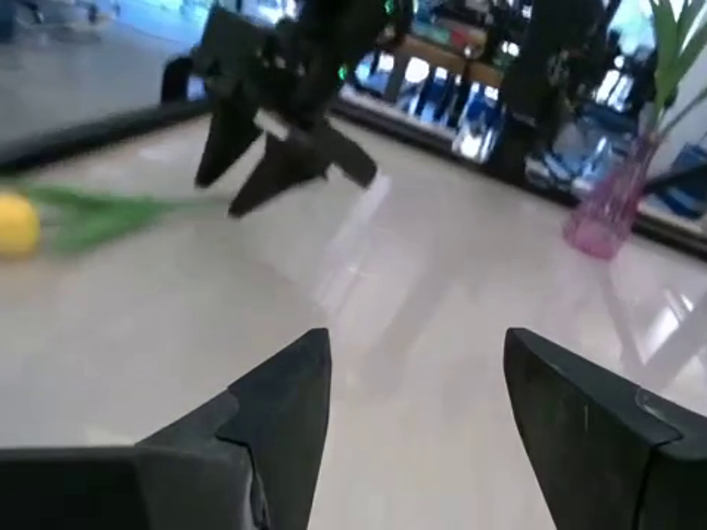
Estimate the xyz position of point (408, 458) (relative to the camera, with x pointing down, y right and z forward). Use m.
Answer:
(0.103, 0.029, 0.250)

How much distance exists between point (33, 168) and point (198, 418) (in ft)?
1.302

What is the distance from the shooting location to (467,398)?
29.8 centimetres

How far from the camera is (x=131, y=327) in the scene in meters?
0.274

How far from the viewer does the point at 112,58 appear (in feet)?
10.600

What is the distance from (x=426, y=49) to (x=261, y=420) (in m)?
1.914

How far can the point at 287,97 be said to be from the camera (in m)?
0.326

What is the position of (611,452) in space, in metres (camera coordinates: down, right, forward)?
(0.026, 0.036, 0.064)

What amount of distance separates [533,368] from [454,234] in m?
0.414

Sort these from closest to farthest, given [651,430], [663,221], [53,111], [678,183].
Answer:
[651,430]
[678,183]
[663,221]
[53,111]

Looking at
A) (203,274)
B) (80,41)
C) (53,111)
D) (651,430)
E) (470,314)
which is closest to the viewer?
(651,430)

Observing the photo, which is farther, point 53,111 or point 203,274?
point 53,111

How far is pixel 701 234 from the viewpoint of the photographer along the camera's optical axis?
687 millimetres

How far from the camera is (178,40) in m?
4.042

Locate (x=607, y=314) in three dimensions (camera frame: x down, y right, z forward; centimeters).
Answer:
(4.7, 24.1, 43.9)

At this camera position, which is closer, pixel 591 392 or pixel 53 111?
pixel 591 392

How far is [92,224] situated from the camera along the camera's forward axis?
1.069 ft

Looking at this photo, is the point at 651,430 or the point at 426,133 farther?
the point at 426,133

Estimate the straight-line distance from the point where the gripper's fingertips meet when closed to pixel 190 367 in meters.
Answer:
0.189

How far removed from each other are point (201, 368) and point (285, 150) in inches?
6.73

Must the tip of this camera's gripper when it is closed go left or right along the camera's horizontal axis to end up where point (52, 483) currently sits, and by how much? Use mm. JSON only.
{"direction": "left", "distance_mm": 38}

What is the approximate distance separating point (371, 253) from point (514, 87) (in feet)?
1.160

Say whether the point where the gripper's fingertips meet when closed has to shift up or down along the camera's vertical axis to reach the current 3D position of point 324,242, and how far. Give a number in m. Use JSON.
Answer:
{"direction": "up", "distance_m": 0.040}

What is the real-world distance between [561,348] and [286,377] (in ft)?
0.176

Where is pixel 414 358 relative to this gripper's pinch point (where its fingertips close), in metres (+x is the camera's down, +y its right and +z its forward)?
(0.042, 0.026, 0.209)

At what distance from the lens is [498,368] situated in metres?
0.332

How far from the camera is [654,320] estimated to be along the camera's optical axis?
456 mm
